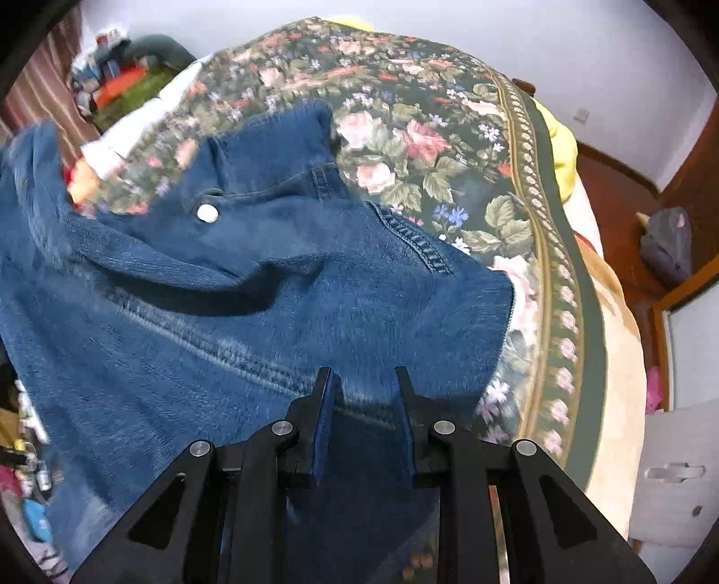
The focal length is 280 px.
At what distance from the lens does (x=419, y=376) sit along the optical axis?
4.91 inches

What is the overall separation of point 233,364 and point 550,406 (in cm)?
17.8

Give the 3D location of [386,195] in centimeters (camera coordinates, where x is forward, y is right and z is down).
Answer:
(21.2, 1.9, -8.7)

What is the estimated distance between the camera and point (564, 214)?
0.686ft

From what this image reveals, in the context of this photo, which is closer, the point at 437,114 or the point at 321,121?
the point at 321,121

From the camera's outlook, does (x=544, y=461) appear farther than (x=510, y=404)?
No

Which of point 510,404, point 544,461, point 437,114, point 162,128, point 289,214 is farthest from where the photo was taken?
point 162,128

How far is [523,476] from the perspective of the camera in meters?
0.05

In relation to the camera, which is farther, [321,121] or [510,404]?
[321,121]

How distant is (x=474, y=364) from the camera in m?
0.12

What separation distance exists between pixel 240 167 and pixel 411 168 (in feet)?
0.52

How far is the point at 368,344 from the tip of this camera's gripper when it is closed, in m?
0.02

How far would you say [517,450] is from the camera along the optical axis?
62 millimetres

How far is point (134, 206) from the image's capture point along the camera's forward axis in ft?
0.98

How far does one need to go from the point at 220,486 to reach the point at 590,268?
278 millimetres

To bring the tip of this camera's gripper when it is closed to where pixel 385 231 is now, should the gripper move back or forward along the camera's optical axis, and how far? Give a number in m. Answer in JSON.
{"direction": "forward", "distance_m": 0.036}

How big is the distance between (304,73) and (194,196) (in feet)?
1.27

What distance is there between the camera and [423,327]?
136 millimetres

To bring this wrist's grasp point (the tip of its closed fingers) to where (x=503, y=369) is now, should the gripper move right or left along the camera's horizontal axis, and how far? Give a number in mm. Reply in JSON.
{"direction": "right", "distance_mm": 80}

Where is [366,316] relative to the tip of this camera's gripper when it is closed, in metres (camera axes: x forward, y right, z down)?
(0.010, 0.001, -0.030)

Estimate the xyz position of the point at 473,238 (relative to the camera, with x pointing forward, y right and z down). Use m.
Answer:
(0.180, 0.078, -0.045)

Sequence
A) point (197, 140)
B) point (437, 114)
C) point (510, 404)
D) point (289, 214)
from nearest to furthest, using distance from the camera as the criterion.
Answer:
1. point (510, 404)
2. point (289, 214)
3. point (437, 114)
4. point (197, 140)

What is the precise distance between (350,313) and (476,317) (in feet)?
0.21

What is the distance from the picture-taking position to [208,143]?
241 mm

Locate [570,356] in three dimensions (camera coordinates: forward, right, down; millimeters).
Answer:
(131, 125, 32)

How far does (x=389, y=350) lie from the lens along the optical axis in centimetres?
13.1

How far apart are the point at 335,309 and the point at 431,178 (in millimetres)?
142
